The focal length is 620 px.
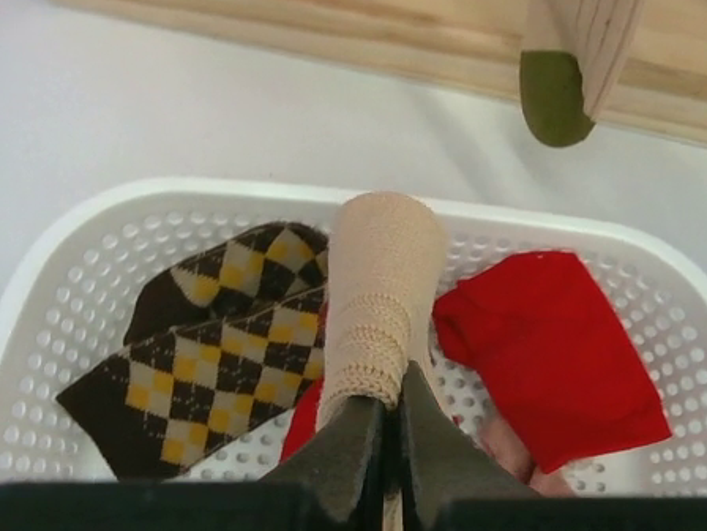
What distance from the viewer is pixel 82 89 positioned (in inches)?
17.61

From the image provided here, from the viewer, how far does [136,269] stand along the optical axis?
33.8cm

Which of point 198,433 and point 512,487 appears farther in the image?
point 198,433

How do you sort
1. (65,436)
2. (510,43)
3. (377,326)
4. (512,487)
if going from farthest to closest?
(510,43) → (65,436) → (377,326) → (512,487)

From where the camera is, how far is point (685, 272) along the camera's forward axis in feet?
0.99

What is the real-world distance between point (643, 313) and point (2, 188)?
399 millimetres

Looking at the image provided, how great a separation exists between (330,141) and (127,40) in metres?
0.17

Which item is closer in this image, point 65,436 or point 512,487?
point 512,487

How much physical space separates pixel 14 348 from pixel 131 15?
0.28 meters

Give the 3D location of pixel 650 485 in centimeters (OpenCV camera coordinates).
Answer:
(16.5, 12.2, 32.5)

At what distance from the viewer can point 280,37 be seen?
45.0 cm

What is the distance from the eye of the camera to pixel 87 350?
0.34m

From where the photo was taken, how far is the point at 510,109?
17.67 inches

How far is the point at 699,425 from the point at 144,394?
0.29 m

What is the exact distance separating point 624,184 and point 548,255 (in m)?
0.15

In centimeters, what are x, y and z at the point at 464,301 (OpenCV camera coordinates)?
(6.1, 2.0, 33.7)

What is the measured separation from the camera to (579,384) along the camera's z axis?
315 mm

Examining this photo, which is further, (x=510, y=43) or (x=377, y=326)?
(x=510, y=43)

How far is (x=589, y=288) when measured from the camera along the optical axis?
31.1 centimetres

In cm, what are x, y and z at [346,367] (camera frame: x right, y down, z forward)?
(-0.1, 2.0, 12.4)

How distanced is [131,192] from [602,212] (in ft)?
0.97

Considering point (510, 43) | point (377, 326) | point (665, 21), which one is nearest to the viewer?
point (377, 326)

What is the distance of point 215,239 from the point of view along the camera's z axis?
0.34m
